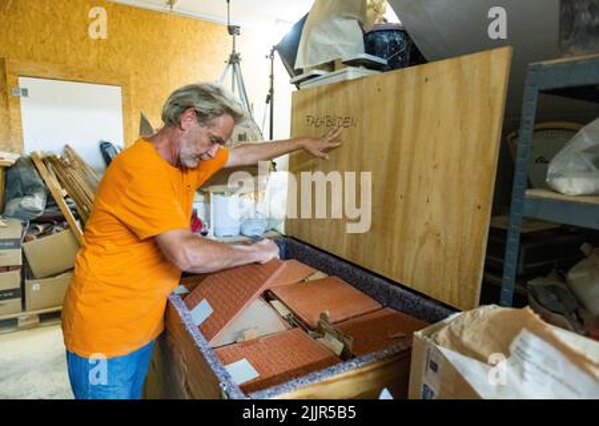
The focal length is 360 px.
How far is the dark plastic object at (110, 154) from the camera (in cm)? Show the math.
Edge pixels: (121, 148), (106, 166)
Real size: about 25.7 cm
Apparent size = sqrt((121 - 106)^2 + (166 - 148)^2) = 23 px
Depth = focal length * real size / apparent size = 360 * 25.7 / 23 = 402.3 cm
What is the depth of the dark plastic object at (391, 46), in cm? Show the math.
Edge pixels: (365, 51), (420, 51)
Real size: about 19.0 cm
Apparent size = 420 - 365 = 55 px
Depth = focal length * real size / apparent size = 360 * 19.0 / 55 = 124.4 cm
